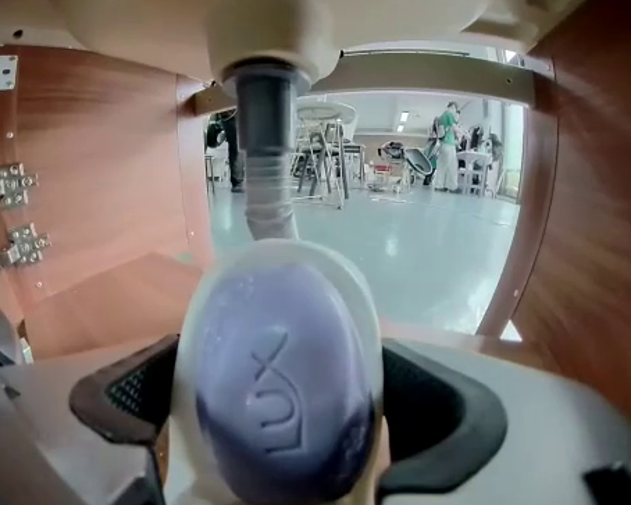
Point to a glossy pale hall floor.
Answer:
(416, 262)

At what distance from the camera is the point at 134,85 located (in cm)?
18.5

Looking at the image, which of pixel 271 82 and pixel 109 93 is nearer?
pixel 271 82

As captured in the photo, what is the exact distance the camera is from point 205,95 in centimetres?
28.8

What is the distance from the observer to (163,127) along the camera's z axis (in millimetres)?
258

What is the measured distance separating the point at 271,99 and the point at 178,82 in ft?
1.116

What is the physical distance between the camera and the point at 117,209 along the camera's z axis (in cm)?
22.0

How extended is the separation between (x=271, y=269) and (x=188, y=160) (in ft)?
1.209

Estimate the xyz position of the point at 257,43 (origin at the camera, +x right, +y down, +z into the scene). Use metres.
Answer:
(-0.025, -0.107, 0.076)

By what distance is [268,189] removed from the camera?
12.3 cm

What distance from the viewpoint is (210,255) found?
434 millimetres

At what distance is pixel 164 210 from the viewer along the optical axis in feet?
0.990

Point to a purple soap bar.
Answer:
[277,406]

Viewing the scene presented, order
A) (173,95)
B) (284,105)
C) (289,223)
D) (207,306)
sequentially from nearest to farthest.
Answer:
(207,306) → (284,105) → (289,223) → (173,95)

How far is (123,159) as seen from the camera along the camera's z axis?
20.9 centimetres

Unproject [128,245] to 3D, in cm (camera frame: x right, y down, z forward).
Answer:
(-28.6, -0.6, 24.8)

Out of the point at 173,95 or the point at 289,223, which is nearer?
the point at 289,223

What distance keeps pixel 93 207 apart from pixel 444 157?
4567mm

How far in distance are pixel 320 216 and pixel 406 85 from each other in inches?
41.48
